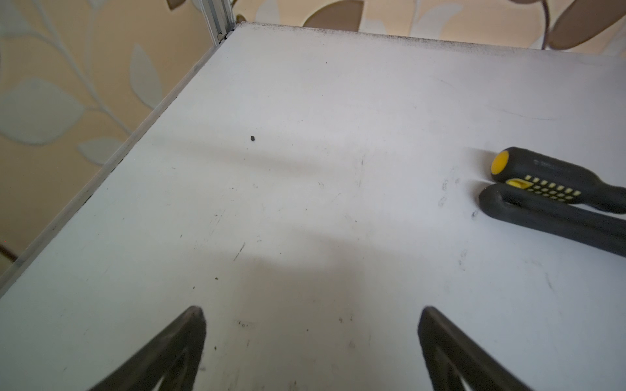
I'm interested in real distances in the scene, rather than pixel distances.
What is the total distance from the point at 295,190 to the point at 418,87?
0.642 feet

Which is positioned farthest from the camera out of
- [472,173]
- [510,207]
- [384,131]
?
[384,131]

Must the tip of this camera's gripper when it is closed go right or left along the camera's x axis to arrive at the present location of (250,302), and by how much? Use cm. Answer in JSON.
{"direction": "left", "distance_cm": 4.0}

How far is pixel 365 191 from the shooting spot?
0.18m

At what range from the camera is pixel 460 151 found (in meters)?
0.20

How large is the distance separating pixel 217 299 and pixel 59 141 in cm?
21.4

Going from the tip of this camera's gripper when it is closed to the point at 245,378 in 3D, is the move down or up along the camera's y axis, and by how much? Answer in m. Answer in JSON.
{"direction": "down", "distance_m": 0.045}

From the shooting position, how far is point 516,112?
0.754ft

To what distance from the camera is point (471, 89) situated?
0.25m

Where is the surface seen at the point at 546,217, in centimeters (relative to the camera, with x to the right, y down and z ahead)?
(16.7, 1.5, 15.5)

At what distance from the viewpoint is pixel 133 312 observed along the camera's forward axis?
0.14m

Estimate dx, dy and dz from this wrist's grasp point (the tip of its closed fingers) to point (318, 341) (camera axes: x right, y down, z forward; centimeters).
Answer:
(0.3, 3.1, 3.4)

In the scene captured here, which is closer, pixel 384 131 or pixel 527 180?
pixel 527 180

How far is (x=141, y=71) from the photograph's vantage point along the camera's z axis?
0.27 m

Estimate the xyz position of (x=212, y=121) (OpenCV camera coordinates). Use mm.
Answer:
(-108, -73, 234)

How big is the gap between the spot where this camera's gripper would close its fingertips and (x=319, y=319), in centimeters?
4.6

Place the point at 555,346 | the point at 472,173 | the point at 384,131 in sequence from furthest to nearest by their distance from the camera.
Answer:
1. the point at 384,131
2. the point at 472,173
3. the point at 555,346

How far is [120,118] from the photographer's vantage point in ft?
0.83

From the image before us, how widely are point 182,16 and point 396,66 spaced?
12.26 inches

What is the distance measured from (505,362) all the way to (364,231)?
10.2 cm

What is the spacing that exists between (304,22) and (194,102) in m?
0.24

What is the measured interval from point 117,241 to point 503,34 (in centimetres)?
51.7

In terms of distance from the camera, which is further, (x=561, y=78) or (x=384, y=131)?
(x=561, y=78)

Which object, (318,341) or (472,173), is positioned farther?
(472,173)

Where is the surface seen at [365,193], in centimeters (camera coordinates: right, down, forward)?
(4.4, -0.1, 18.1)

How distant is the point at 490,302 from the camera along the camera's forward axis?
0.14m

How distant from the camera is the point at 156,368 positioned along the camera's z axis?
68 millimetres
